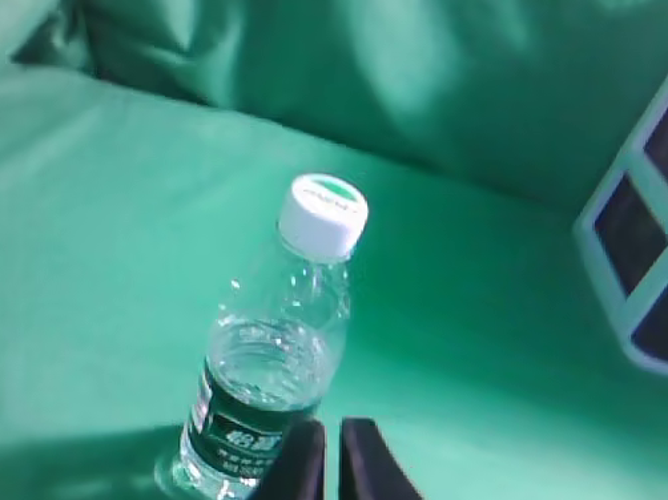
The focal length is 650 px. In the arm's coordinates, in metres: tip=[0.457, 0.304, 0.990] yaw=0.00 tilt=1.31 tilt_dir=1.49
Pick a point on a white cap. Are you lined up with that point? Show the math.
White cap: at (326, 212)
Spot straight below the gripper: below the picture
Error right in the picture: about 0.003 m
Error up in the picture: about 0.130 m
Picture right, in the arm's axes = (cos(yaw), sin(yaw)) = (cos(0.00), sin(0.00)) = (1.000, 0.000)
Picture up, in the arm's axes = (-sin(yaw), cos(yaw)) = (0.000, 1.000)
Move = error right * picture right + error up * picture up = 0.003 * (1.000, 0.000) + 0.130 * (0.000, 1.000) = (0.003, 0.130) m
Target = tip + move = (0.457, 0.304) + (0.003, 0.130) = (0.460, 0.434) m
Length of the move = sqrt(0.003^2 + 0.130^2) = 0.130 m
Lined up (within 0.02 m)? 0.130 >= 0.02, so no
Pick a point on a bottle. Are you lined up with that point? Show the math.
Bottle: at (281, 325)
Spot straight below the gripper: below the picture
Error right in the picture: about 0.001 m
Error up in the picture: about 0.136 m
Picture right, in the arm's axes = (cos(yaw), sin(yaw)) = (cos(0.00), sin(0.00)) = (1.000, 0.000)
Picture up, in the arm's axes = (-sin(yaw), cos(yaw)) = (0.000, 1.000)
Move = error right * picture right + error up * picture up = 0.001 * (1.000, 0.000) + 0.136 * (0.000, 1.000) = (0.001, 0.136) m
Target = tip + move = (0.457, 0.304) + (0.001, 0.136) = (0.458, 0.440) m
Length of the move = sqrt(0.001^2 + 0.136^2) = 0.136 m
Lined up (within 0.02 m)? 0.136 >= 0.02, so no
